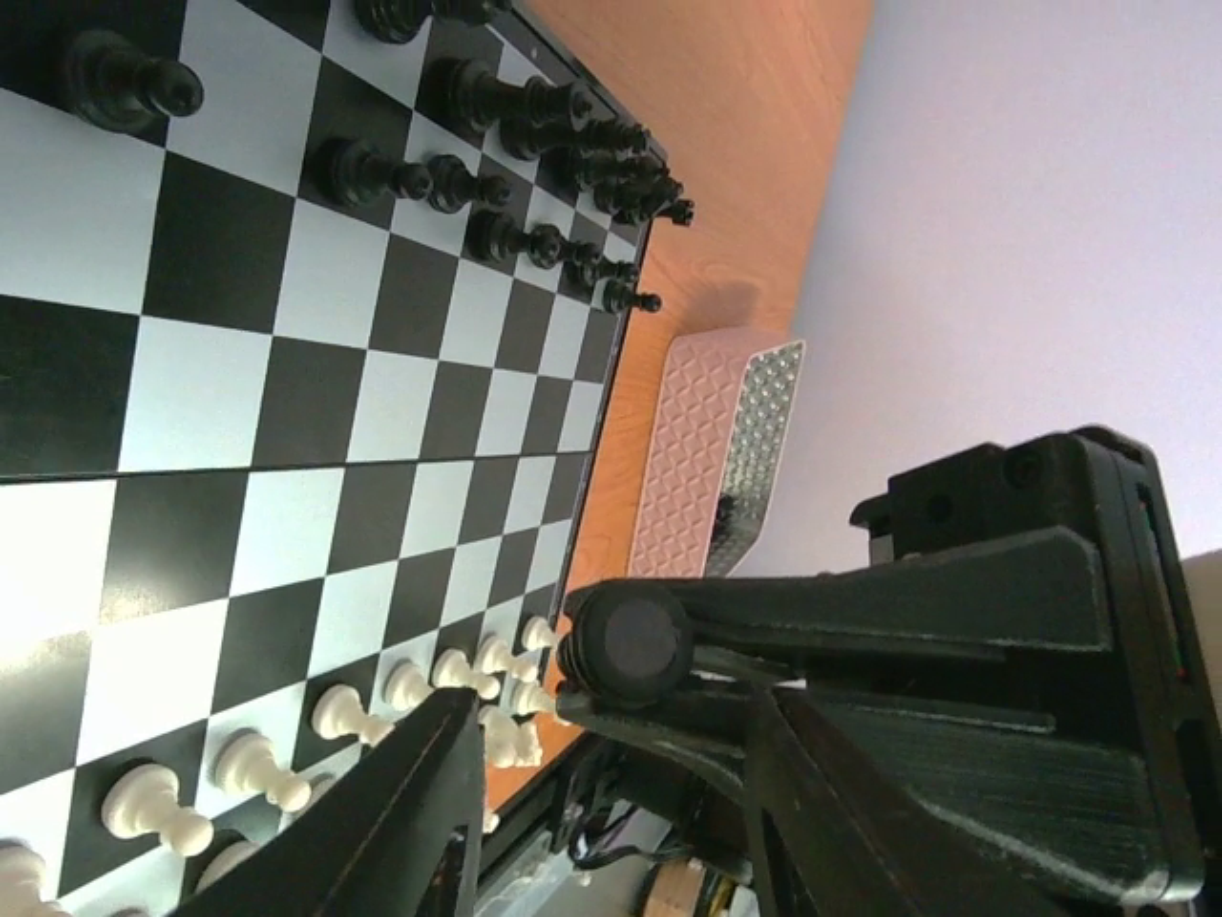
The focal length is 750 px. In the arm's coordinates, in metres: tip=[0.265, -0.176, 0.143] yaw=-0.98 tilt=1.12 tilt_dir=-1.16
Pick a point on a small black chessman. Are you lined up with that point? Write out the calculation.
Small black chessman: pixel (121, 86)
Going straight down, the gripper lands at: (596, 726)
Offset right in the picture ~ 0.032 m (measured parallel to the ground, though from here the point appears left of the landing spot)
Offset up in the picture ~ 0.065 m
Picture right, in the arm's axes = (cos(yaw), sin(yaw)) = (cos(-0.98), sin(-0.98)) = (0.557, -0.830)
Picture up, in the arm's axes = (-sin(yaw), cos(yaw)) = (0.830, 0.557)
Move = offset right * picture right + offset up * picture up = 0.032 * (0.557, -0.830) + 0.065 * (0.830, 0.557) = (0.072, 0.010) m
Goal = tip + move = (0.265, -0.176) + (0.072, 0.010) = (0.337, -0.166) m
Length of the move = sqrt(0.072**2 + 0.010**2) = 0.073 m
Lined up (within 0.02 m)? 0.073 >= 0.02, so no
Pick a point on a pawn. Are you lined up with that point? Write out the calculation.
Pawn: pixel (142, 807)
Going straight down, the gripper lands at: (596, 726)
Offset right in the picture ~ -0.017 m
Offset up in the picture ~ -0.073 m
Picture right, in the arm's axes = (cos(yaw), sin(yaw)) = (cos(-0.98), sin(-0.98)) = (0.557, -0.830)
Picture up, in the arm's axes = (-sin(yaw), cos(yaw)) = (0.830, 0.557)
Move = offset right * picture right + offset up * picture up = -0.017 * (0.557, -0.830) + (-0.073) * (0.830, 0.557) = (-0.070, -0.027) m
Goal = tip + move = (0.265, -0.176) + (-0.070, -0.027) = (0.195, -0.203) m
Length of the move = sqrt((-0.070)**2 + (-0.027)**2) = 0.075 m
Lined up (within 0.02 m)? 0.075 >= 0.02, so no
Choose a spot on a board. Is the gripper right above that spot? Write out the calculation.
Board: pixel (298, 430)
Going straight down, the gripper lands at: (596, 726)
Offset right in the picture ~ 0.054 m (measured parallel to the ground, though from here the point appears left of the landing spot)
Offset up in the picture ~ -0.016 m (measured parallel to the ground, though from here the point appears above the landing spot)
Picture right, in the arm's axes = (cos(yaw), sin(yaw)) = (cos(-0.98), sin(-0.98)) = (0.557, -0.830)
Picture up, in the arm's axes = (-sin(yaw), cos(yaw)) = (0.830, 0.557)
Move = offset right * picture right + offset up * picture up = 0.054 * (0.557, -0.830) + (-0.016) * (0.830, 0.557) = (0.017, -0.054) m
Goal = tip + move = (0.265, -0.176) + (0.017, -0.054) = (0.282, -0.230) m
Length of the move = sqrt(0.017**2 + (-0.054)**2) = 0.057 m
Lined up (within 0.02 m)? 0.057 >= 0.02, so no
